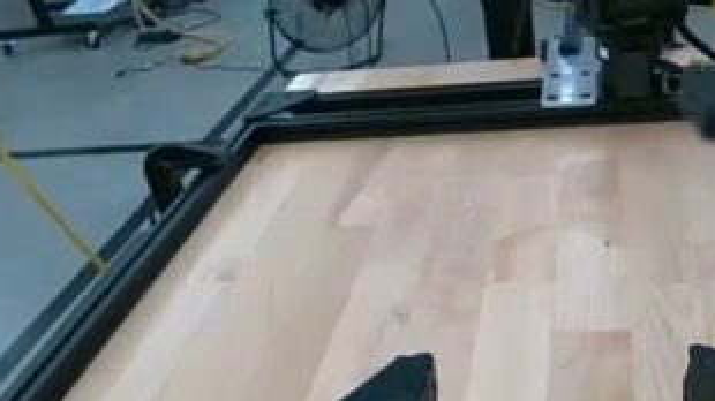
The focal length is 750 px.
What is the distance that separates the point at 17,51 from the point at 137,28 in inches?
25.27

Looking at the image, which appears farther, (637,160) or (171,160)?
(171,160)

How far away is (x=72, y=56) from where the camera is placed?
13.642ft

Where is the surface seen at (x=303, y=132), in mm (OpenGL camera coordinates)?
(-49, 66, -761)

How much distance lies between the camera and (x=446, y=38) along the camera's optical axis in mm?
2952

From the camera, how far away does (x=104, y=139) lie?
122.03 inches

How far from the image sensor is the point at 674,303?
446 millimetres

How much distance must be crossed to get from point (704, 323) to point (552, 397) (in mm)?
109

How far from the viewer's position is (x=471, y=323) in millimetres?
477

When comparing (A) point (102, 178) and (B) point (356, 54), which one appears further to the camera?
(B) point (356, 54)

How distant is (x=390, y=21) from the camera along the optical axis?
3.336 metres

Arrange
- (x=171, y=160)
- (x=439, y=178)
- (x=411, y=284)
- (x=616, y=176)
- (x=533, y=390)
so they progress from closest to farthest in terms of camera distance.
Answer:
1. (x=533, y=390)
2. (x=411, y=284)
3. (x=616, y=176)
4. (x=439, y=178)
5. (x=171, y=160)

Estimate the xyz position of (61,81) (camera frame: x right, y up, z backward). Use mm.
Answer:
(-1370, 553, -3841)

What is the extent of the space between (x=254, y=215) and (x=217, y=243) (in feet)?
0.140

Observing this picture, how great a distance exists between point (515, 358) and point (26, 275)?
220.7 centimetres

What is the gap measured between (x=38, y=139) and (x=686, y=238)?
10.236ft

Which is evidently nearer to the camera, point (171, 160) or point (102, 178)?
point (171, 160)

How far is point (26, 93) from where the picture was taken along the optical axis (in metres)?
3.759

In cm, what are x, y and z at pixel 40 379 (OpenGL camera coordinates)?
(-19.3, -11.2, -49.5)

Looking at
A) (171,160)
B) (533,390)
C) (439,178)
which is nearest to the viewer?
(533,390)

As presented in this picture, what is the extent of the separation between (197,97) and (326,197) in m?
2.737

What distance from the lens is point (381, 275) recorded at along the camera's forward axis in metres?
0.546

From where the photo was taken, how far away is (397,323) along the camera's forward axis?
1.623 ft
